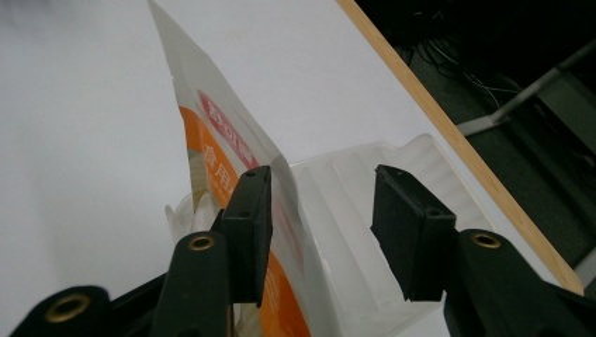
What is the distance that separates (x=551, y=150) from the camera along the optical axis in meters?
1.730

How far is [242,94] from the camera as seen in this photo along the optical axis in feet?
1.189

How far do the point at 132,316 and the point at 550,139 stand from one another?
7.540 ft

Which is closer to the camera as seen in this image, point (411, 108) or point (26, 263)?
point (26, 263)

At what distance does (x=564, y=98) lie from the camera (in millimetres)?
1372

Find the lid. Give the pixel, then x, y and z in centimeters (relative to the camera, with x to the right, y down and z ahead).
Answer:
(415,150), at (11.7, -1.7, 30.3)

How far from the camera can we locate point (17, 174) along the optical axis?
0.823 ft

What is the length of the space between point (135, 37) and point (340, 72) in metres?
0.264

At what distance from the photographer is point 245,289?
74 mm

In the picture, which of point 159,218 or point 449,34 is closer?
point 159,218

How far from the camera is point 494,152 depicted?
1.558m

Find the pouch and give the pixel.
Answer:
(211,141)

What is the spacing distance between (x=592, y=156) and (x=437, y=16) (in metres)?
1.221

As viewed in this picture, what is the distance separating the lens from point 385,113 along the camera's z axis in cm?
42.3

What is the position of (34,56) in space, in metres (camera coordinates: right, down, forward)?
(-0.265, -0.112, 0.306)

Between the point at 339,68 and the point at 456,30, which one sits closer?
the point at 339,68

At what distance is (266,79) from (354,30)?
0.205m

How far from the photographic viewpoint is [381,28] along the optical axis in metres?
1.700

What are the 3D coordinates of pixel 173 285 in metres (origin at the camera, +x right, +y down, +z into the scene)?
(-0.022, 0.021, 0.055)
